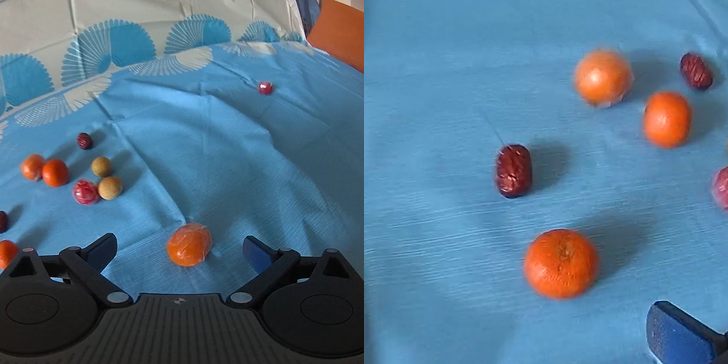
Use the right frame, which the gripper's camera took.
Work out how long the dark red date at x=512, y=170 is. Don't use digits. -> Three centimetres
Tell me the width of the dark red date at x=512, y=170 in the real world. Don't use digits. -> Two centimetres
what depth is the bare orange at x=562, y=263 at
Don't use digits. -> Twenty-one centimetres
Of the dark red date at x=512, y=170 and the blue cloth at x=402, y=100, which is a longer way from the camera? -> The blue cloth
